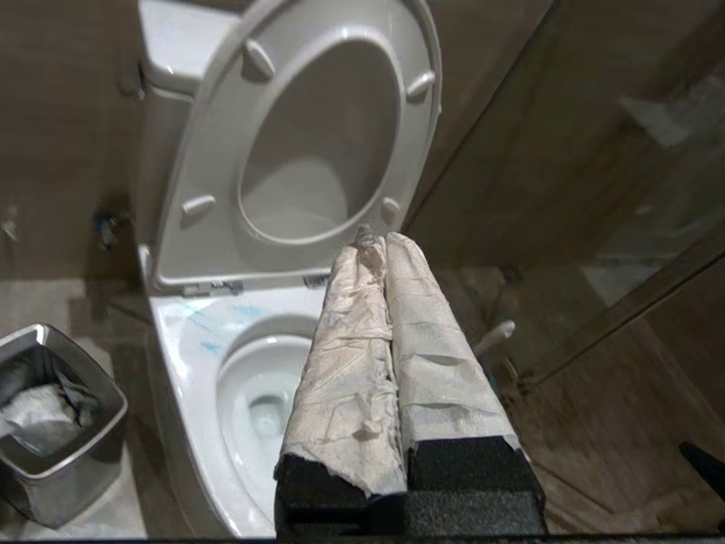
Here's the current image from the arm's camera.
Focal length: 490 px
Question: How much more depth does the spot at (586,143) have than the spot at (519,384), in millimetres? Leave out the unit.
Answer: 274

Question: camera to the spot at (505,88) distance pls
Report lengths in millimetres. Leave out the unit.
Answer: 1070

Question: distance camera the spot at (185,443)
Report lengths in millimetres. Leave out the unit.
Answer: 631

Question: Assess if the spot at (108,518) is at a larger distance from the camera than the spot at (20,51). (Y/N)
Answer: Y

Question: What depth does the camera see the spot at (386,71) at, in millimetres? Leave out the unit.
Answer: 611

Question: How much is the distance from the spot at (519,384) to the spot at (108,518), in millimetres? Leave out the unit.
Answer: 842

